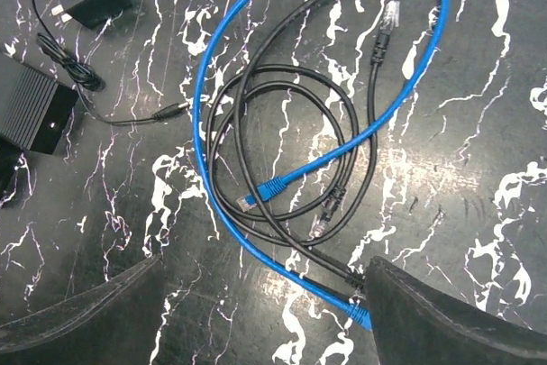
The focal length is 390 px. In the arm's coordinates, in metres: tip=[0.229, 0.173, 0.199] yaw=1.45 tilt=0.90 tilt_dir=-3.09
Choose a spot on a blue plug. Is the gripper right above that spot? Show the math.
Blue plug: pixel (272, 185)
Where the gripper would land: (308, 238)
Error right in the image ≈ -0.029 m
Error up in the image ≈ 0.045 m
Image right, in the arm's axes = (cos(yaw), sin(yaw)) = (cos(1.45), sin(1.45)) = (0.121, 0.993)
Image up, in the arm's axes = (-sin(yaw), cos(yaw)) = (-0.993, 0.121)
Move = error right × image right + error up × image up = -0.029 × (0.121, 0.993) + 0.045 × (-0.993, 0.121) = (-0.048, -0.023) m
Goal = tip + move = (0.229, 0.173) + (-0.048, -0.023) = (0.181, 0.150) m
Distance to move = √((-0.048)² + (-0.023)²) = 0.053 m
Lined up (within 0.02 m)? 0.053 ≥ 0.02, so no
